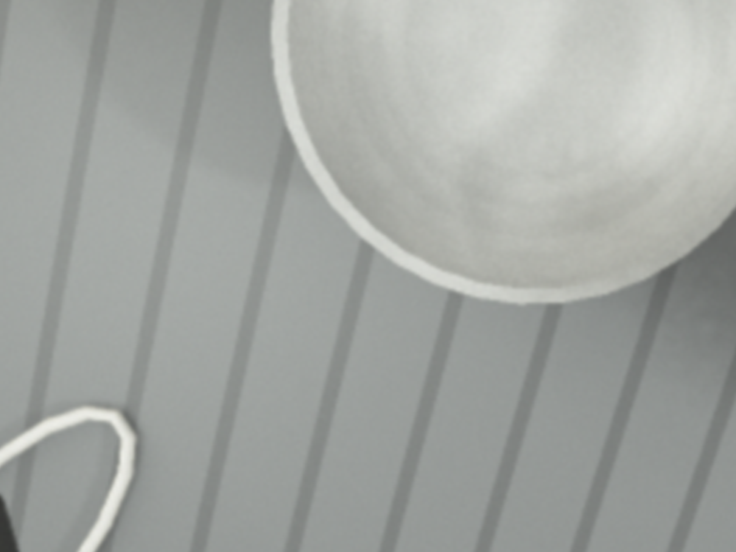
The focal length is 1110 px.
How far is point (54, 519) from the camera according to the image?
0.28m

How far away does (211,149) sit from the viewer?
10.16 inches

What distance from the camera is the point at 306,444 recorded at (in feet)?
0.88

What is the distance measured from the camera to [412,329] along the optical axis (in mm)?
258

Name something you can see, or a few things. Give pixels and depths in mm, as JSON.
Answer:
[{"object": "bowl", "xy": [535, 32], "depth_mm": 236}]

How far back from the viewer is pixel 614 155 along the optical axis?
23.7cm
